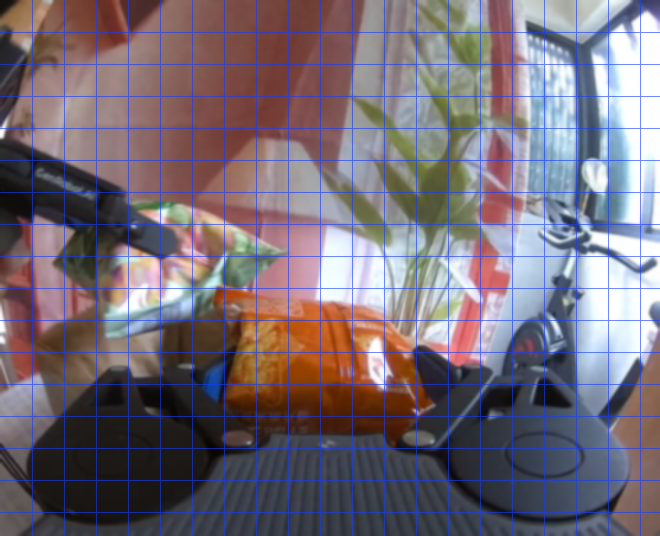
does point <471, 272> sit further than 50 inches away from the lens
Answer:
No
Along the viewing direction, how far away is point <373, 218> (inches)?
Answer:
19.9 inches
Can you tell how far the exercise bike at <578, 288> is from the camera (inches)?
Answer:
33.6 inches
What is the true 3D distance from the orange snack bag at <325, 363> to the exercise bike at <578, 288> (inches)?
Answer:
46.9 inches
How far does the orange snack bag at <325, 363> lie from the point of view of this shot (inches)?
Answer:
4.3 inches
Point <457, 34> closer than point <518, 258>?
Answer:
Yes
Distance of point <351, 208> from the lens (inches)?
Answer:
19.7 inches
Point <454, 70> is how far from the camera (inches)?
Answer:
17.8 inches
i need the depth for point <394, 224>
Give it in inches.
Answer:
20.1 inches
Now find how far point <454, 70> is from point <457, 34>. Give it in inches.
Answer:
3.8 inches
